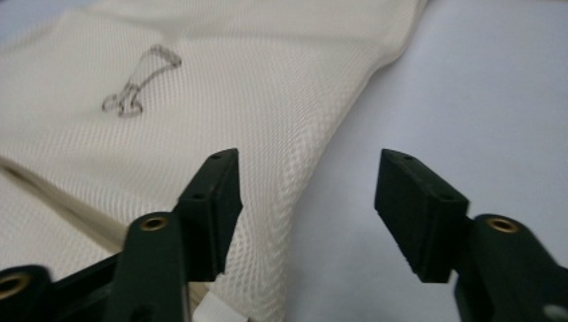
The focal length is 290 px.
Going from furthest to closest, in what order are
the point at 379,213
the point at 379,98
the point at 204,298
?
the point at 379,98, the point at 204,298, the point at 379,213

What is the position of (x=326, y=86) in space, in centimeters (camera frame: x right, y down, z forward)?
(2.8, -4.8, 19.0)

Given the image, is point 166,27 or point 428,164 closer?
point 428,164

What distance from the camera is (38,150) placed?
0.209m

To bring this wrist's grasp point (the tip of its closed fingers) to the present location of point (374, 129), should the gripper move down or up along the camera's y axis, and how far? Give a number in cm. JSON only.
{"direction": "up", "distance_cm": 2.8}

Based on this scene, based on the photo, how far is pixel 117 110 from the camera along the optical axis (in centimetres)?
23.1

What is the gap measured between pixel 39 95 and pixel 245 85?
19.0cm

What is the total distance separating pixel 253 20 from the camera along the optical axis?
0.302 metres

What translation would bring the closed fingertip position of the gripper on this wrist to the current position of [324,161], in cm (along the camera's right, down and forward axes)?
(1.8, -0.6, 7.4)

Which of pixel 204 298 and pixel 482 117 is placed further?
pixel 482 117

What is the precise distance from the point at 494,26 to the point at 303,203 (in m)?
0.244

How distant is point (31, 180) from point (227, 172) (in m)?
0.187

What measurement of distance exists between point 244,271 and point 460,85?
0.203 meters

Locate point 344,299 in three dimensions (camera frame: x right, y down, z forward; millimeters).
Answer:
(29, 66, 137)

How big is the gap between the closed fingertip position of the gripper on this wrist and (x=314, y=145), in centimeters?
4.5

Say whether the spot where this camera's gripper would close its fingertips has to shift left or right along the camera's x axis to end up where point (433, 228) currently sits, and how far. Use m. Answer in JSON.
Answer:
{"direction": "right", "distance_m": 0.029}

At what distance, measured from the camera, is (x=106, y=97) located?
245mm

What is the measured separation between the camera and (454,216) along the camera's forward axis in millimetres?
71

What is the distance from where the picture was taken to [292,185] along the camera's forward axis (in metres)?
0.139

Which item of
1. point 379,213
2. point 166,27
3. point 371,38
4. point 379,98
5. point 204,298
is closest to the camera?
point 379,213

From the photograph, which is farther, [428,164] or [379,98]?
[379,98]

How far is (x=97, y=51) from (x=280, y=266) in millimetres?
289

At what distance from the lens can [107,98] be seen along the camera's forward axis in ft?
0.801

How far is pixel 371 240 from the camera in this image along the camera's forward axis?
6.02 inches

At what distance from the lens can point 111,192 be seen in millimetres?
174

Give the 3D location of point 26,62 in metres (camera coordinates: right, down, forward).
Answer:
(-0.260, -0.099, 0.293)

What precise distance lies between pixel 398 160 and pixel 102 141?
206 mm
